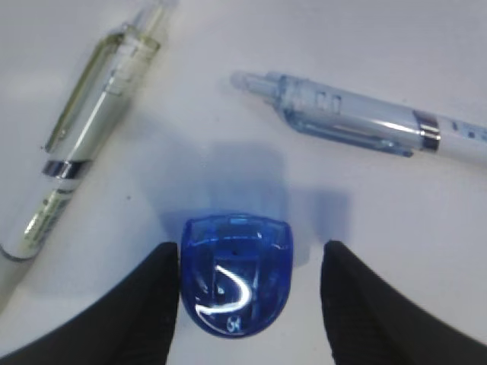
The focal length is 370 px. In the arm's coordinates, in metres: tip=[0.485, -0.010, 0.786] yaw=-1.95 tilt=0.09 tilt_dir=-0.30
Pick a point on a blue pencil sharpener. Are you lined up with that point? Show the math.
Blue pencil sharpener: pixel (235, 272)
Spot straight below the gripper: (251, 268)
Gap right in the image ≈ -0.005 m
Gap up in the image ≈ -0.001 m
Image right, in the arm's axes = (cos(yaw), sin(yaw)) = (cos(-1.95), sin(-1.95)) = (-0.370, -0.929)
Image up, in the arm's axes = (-sin(yaw), cos(yaw)) = (0.929, -0.370)
Move = gap right · image right + gap up · image up = -0.005 · (-0.370, -0.929) + (-0.001) · (0.929, -0.370) = (0.001, 0.005) m
New position = tip + move = (0.485, -0.010) + (0.001, 0.005) = (0.486, -0.005) m
Length of the move = √(0.001² + 0.005²) = 0.005 m
Lined up (within 0.02 m)? 0.005 < 0.02, so yes
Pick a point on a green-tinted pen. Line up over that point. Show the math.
Green-tinted pen: pixel (83, 130)
Spot straight below the gripper: (251, 268)
Gap right in the image ≈ -0.051 m
Gap up in the image ≈ 0.043 m
Image right, in the arm's axes = (cos(yaw), sin(yaw)) = (cos(-1.95), sin(-1.95)) = (-0.370, -0.929)
Image up, in the arm's axes = (-sin(yaw), cos(yaw)) = (0.929, -0.370)
Move = gap right · image right + gap up · image up = -0.051 · (-0.370, -0.929) + 0.043 · (0.929, -0.370) = (0.059, 0.031) m
New position = tip + move = (0.485, -0.010) + (0.059, 0.031) = (0.544, 0.021) m
Length of the move = √(0.059² + 0.031²) = 0.067 m
Lined up before the move (within 0.02 m)? 0.067 ≥ 0.02, so no
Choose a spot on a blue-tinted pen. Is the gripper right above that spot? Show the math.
Blue-tinted pen: pixel (358, 125)
Spot straight below the gripper: (251, 268)
Gap right in the image ≈ 0.033 m
Gap up in the image ≈ 0.045 m
Image right, in the arm's axes = (cos(yaw), sin(yaw)) = (cos(-1.95), sin(-1.95)) = (-0.370, -0.929)
Image up, in the arm's axes = (-sin(yaw), cos(yaw)) = (0.929, -0.370)
Move = gap right · image right + gap up · image up = 0.033 · (-0.370, -0.929) + 0.045 · (0.929, -0.370) = (0.030, -0.047) m
New position = tip + move = (0.485, -0.010) + (0.030, -0.047) = (0.515, -0.057) m
Length of the move = √(0.030² + (-0.047)²) = 0.056 m
Lined up (within 0.02 m)? 0.056 ≥ 0.02, so no
